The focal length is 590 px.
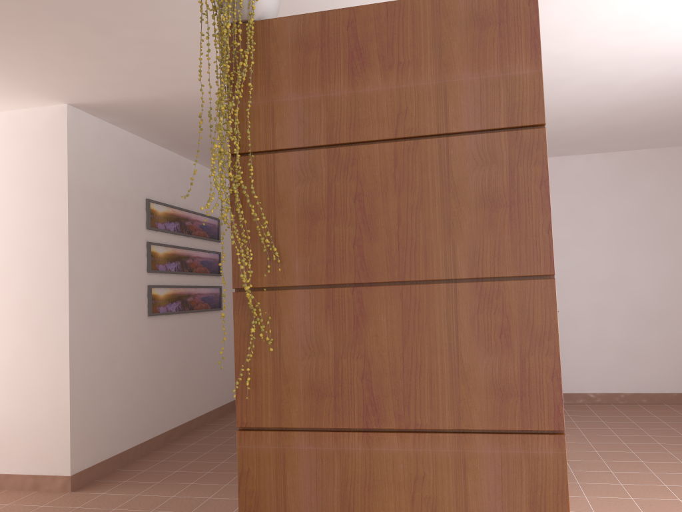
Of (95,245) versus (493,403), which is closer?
(493,403)

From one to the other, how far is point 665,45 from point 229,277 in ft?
14.8

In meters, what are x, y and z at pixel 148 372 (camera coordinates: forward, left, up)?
(4.69, 1.53, -0.92)

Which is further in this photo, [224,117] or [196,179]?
[196,179]

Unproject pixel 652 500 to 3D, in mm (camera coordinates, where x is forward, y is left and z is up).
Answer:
(3194, -1684, -1320)

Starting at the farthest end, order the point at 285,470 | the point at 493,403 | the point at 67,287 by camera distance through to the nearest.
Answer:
the point at 67,287, the point at 285,470, the point at 493,403

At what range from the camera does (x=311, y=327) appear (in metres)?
1.67

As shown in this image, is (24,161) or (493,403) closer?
(493,403)

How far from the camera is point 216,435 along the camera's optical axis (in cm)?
514

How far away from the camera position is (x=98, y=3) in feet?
8.54

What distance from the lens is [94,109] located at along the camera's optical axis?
13.2 ft

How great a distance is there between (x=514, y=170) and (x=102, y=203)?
3412 millimetres

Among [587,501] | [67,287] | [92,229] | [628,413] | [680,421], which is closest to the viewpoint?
[587,501]

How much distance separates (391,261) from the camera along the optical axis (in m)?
1.63

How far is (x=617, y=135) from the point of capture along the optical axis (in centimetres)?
528

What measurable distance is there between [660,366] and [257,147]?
213 inches

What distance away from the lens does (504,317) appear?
1.56 metres

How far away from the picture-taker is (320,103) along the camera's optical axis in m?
1.70

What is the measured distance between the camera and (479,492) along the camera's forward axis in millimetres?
1549

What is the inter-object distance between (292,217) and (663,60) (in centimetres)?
297

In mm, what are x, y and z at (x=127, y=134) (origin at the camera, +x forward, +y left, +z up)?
(4570, 1651, 940)

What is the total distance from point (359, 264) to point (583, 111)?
11.7 feet

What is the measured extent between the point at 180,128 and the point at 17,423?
2351 millimetres
